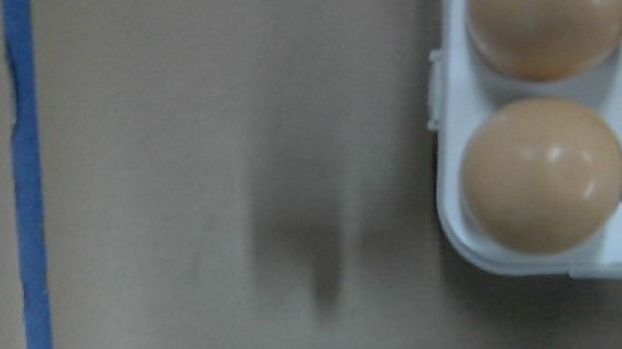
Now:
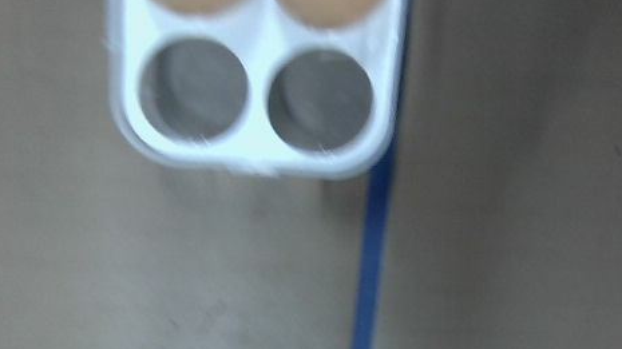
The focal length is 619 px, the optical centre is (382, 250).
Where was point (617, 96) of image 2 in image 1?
out of view
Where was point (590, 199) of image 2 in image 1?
out of view
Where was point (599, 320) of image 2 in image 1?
out of view
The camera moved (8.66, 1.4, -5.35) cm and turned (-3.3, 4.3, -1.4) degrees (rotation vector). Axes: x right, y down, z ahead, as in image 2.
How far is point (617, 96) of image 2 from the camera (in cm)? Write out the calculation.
In image 1: out of view, so can't triangulate
Depth by eye ≈ 27.0 cm
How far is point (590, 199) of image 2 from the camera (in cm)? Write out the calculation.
In image 1: out of view, so can't triangulate
Depth by eye ≈ 28.2 cm
